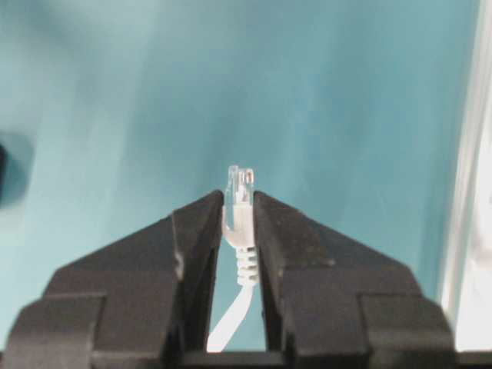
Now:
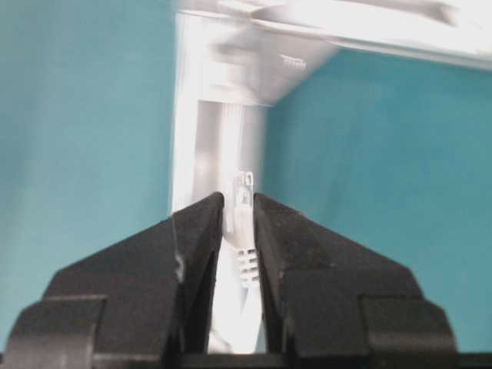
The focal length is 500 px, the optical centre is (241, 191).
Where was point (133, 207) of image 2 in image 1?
[424, 34]
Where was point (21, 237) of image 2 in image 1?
[310, 68]
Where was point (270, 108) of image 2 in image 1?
out of view
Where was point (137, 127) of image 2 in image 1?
out of view
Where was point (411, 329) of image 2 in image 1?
on the gripper
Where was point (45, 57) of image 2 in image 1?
out of view
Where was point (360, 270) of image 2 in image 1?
on the gripper
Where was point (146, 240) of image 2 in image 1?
on the gripper
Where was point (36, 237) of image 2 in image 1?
[325, 68]
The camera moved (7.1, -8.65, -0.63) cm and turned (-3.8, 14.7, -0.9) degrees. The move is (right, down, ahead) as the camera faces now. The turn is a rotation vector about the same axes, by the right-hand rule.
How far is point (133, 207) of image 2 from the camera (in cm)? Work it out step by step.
Same point in image 1: (424, 34)
Lens distortion: small
Corrected for the turn = (424, 34) rotated by (3.8, -14.7, 0.9) degrees = (293, 9)
Shift in y = 9 - 207 = -198 px
Pixels from centre = 9 - 191 = -182 px
Depth = (focal length × move down - pixels from centre × move ahead) / shift = (500 × (-8.65) - (-182) × (-0.63)) / (-198) = (-4325 - 114.66) / (-198) = -4439.66 / (-198) = 22.4 cm
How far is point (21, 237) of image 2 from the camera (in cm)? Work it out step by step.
Same point in image 1: (310, 68)
Lens distortion: small
Corrected for the turn = (310, 68) rotated by (3.8, -14.7, 0.9) degrees = (183, 33)
Shift in y = 33 - 237 = -204 px
Pixels from centre = 33 - 191 = -158 px
Depth = (focal length × move down - pixels from centre × move ahead) / shift = (500 × (-8.65) - (-158) × (-0.63)) / (-204) = (-4325 - 99.54) / (-204) = -4424.54 / (-204) = 21.7 cm
